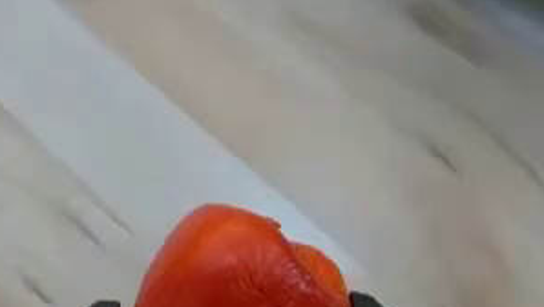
Q1. Using depth, how far is point column 369, row 145 from point column 336, row 61? No need to be exact.
A1. approx. 3 cm

Q2. Tell me how far into the scene point column 369, row 145 sits, measured from the camera. No need to be exact.
A2. approx. 21 cm

Q3. For this image, determine the depth of point column 347, row 190. No need to be exact.
A3. approx. 20 cm

Q4. How far away does point column 123, row 125 sit from the point where this was shot? No need to be exact.
A4. approx. 21 cm

Q5. Give me the depth of point column 165, row 158. No need to be exact.
A5. approx. 21 cm

Q6. Tell me the distance between the camera and point column 444, row 254. No need to be exact.
A6. approx. 20 cm

